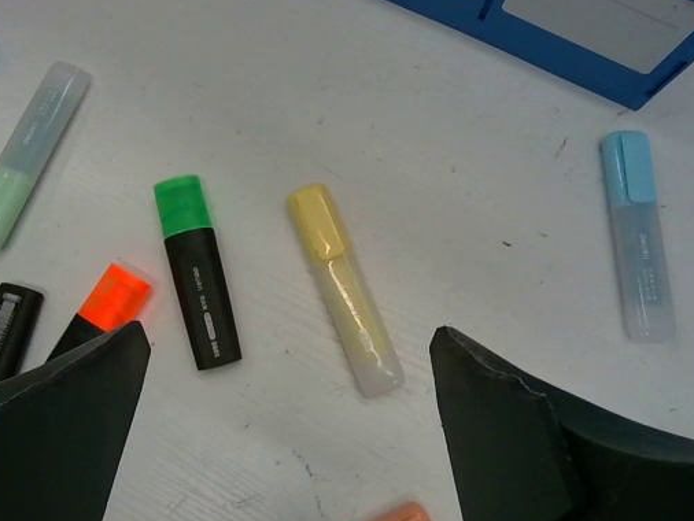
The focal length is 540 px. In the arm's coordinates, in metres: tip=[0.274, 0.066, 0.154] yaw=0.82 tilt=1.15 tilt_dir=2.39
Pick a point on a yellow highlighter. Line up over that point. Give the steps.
Yellow highlighter: at (344, 291)
Spot straight below the gripper: (299, 379)
Offset right in the picture: about 0.023 m
Offset up in the picture: about 0.044 m
Picture right, in the arm's axes = (cos(yaw), sin(yaw)) = (cos(0.82), sin(0.82)) = (0.682, 0.731)
Picture up, in the arm's axes = (-sin(yaw), cos(yaw)) = (-0.731, 0.682)
Move = offset right * picture right + offset up * picture up = 0.023 * (0.682, 0.731) + 0.044 * (-0.731, 0.682) = (-0.016, 0.047) m
New position = tip + move = (0.274, 0.066) + (-0.016, 0.047) = (0.258, 0.113) m
Length of the move = sqrt((-0.016)^2 + 0.047^2) = 0.050 m
Lined up before the move (within 0.02 m)? 0.050 >= 0.02, so no
